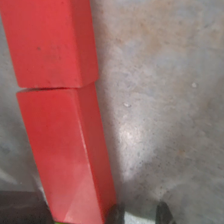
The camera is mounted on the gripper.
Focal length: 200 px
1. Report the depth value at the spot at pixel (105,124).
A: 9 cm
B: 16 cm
A
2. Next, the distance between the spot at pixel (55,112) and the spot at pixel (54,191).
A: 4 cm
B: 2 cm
A
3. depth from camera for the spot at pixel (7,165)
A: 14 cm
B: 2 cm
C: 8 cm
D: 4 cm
A
